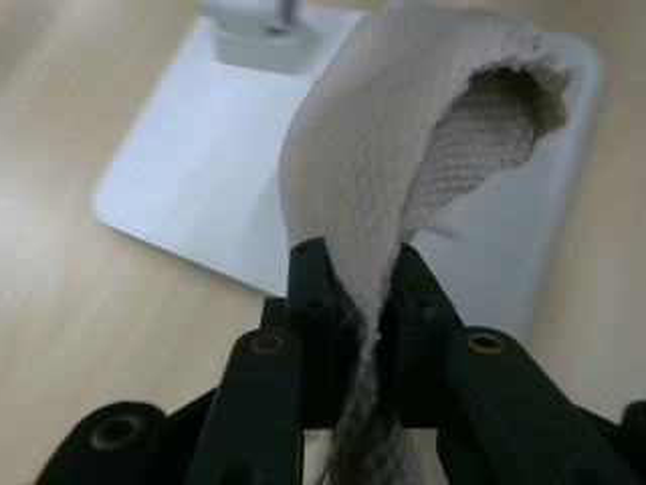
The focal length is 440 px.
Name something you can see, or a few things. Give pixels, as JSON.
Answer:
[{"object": "beige waffle-textured cloth", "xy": [402, 152]}]

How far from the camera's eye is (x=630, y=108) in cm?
15.7

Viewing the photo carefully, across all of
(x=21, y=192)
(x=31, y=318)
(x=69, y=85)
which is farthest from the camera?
(x=69, y=85)

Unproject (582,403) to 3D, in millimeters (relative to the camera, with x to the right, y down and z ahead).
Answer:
(74, 46, 126)

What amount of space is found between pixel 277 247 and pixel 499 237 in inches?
2.82

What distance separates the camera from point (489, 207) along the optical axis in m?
0.139

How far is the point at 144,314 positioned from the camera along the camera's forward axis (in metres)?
0.170

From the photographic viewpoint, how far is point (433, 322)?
0.244 ft

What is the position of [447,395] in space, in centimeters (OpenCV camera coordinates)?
(2.0, 2.5, 7.1)

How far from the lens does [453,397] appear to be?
0.068 metres

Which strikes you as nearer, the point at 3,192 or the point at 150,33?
the point at 3,192

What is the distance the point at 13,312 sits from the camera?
186 millimetres

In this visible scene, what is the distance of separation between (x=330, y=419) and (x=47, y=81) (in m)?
0.261

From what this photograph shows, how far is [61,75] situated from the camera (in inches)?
9.62

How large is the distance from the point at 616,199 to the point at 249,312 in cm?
13.1

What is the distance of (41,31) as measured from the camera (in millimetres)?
268

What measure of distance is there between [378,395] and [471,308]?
6.0cm

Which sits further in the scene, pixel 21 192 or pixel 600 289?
pixel 21 192
